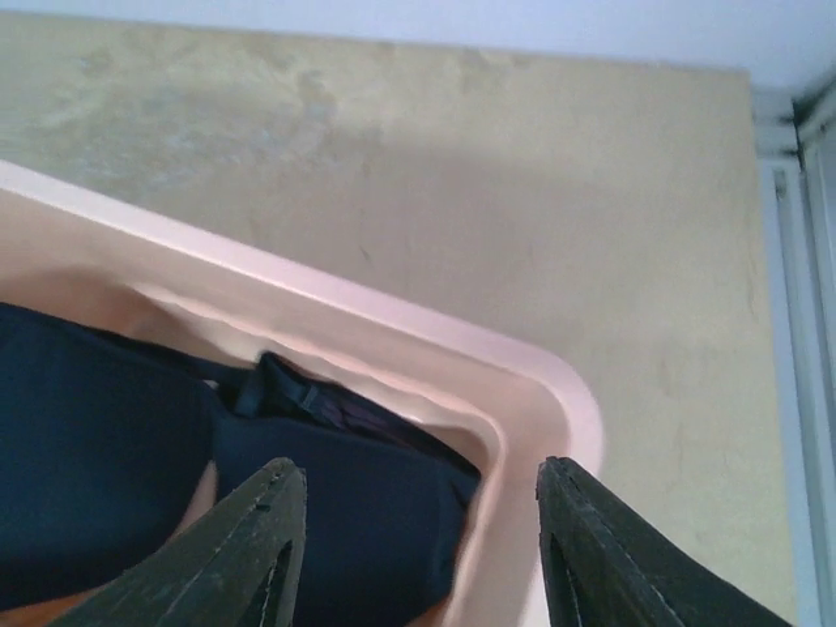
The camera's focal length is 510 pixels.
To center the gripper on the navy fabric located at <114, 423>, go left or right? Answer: Left.
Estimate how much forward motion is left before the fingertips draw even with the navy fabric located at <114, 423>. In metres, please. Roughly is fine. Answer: Approx. 0.13 m.
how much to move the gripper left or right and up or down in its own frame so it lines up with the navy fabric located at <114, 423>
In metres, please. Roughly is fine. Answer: 0.16 m left, 0.09 m down.
